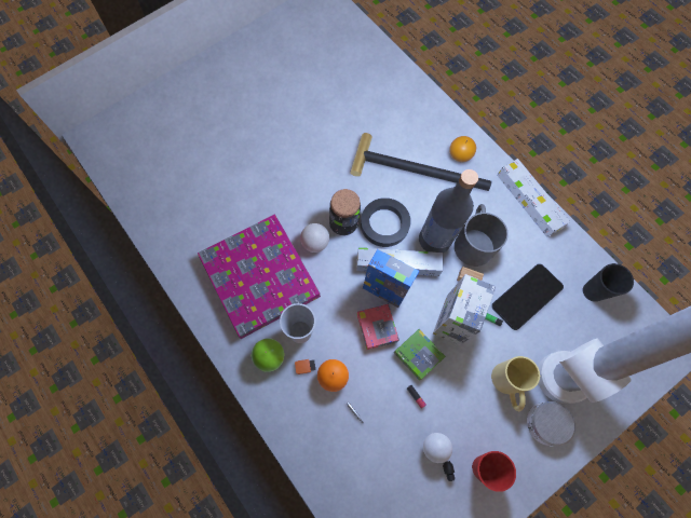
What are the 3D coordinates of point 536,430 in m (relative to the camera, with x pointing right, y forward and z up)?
(0.375, 1.037, -0.339)

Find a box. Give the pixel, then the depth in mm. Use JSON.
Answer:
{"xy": [532, 198], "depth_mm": 1201}

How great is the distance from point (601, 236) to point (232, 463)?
1.810m

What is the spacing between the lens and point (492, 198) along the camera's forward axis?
4.070 ft

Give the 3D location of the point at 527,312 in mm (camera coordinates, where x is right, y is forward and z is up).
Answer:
(395, 1143, -117)

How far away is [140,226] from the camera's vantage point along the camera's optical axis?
1.184 meters

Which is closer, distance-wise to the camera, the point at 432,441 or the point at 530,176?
the point at 432,441

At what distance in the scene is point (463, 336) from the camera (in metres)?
1.045

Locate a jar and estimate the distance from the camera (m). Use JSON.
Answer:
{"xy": [344, 212], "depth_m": 1.086}

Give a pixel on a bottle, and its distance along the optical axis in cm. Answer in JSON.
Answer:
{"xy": [448, 214], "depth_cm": 100.1}

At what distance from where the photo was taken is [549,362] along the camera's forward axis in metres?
1.082

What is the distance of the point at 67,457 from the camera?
69.35 inches

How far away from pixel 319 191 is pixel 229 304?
352mm

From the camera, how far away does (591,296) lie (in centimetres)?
114.4

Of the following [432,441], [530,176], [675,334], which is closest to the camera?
[675,334]

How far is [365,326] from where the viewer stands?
1.098 meters

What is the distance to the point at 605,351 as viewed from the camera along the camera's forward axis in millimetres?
926

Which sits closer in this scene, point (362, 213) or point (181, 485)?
point (362, 213)

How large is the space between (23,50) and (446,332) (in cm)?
246.6

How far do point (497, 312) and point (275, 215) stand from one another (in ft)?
1.775
